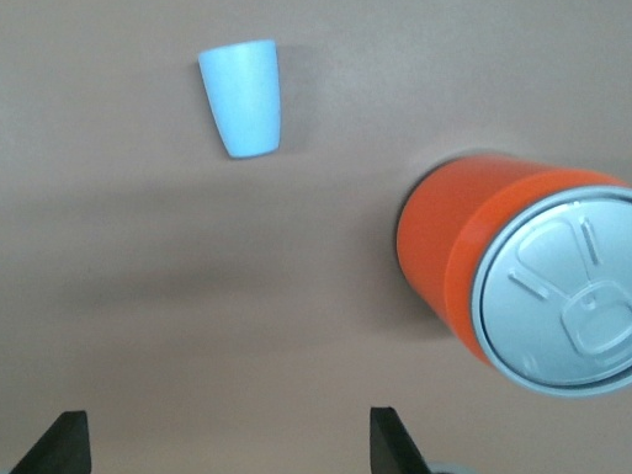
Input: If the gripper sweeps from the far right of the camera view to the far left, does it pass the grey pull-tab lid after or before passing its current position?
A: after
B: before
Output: B
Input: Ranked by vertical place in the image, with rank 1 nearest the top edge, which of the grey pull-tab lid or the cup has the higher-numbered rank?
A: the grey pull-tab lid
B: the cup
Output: A
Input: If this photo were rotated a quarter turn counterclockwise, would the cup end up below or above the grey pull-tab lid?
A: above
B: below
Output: B
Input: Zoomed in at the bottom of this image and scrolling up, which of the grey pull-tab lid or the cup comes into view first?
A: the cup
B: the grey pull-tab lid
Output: B
